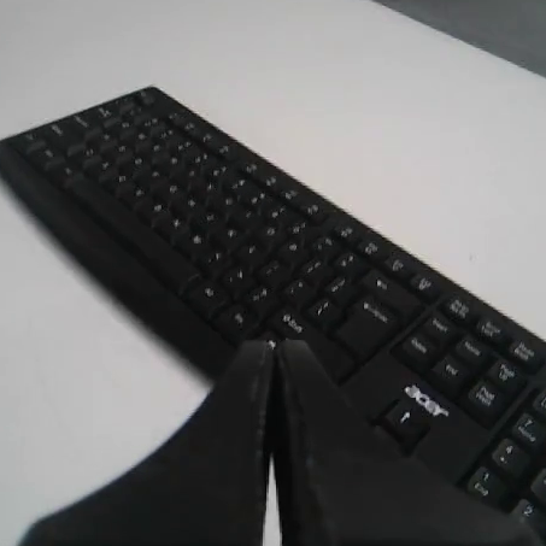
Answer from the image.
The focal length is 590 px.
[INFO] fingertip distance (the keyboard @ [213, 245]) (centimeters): 23.7
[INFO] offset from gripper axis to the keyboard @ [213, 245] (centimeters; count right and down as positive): [-3.0, 4.7]
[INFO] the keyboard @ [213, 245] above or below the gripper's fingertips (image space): above
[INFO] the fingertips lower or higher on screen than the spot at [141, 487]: higher
